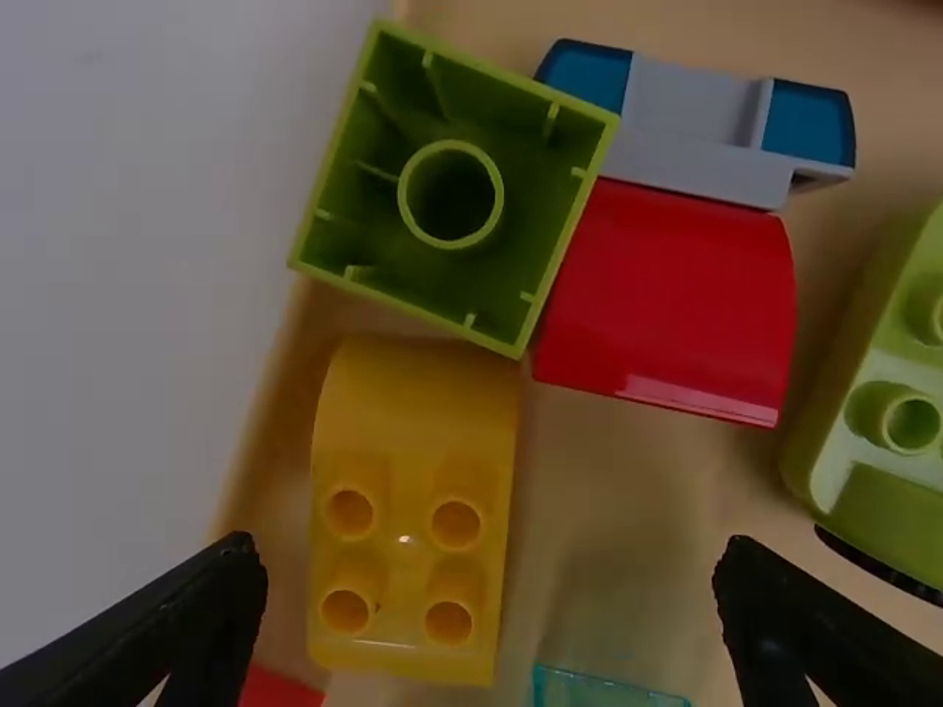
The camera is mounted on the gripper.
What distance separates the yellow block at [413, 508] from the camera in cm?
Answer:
9.1 cm
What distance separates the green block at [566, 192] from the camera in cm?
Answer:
7.1 cm
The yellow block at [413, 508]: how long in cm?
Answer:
5.7 cm
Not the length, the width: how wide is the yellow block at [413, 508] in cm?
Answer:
3.1 cm
